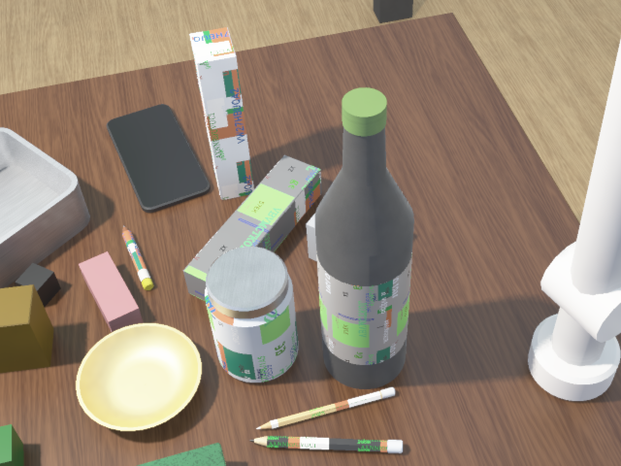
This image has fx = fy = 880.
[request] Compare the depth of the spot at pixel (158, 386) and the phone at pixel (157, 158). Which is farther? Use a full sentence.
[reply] Between the spot at pixel (158, 386) and the phone at pixel (157, 158), the greater distance from the camera belongs to the phone at pixel (157, 158).
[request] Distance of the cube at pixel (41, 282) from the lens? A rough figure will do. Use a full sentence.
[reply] In this image, the depth of the cube at pixel (41, 282) is roughly 851 millimeters.
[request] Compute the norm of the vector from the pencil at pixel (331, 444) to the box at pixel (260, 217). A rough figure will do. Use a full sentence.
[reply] The Euclidean distance from the pencil at pixel (331, 444) to the box at pixel (260, 217) measures 246 millimeters.
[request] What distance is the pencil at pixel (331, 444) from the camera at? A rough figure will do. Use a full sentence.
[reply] The range from the camera to the pencil at pixel (331, 444) is 741 millimeters.
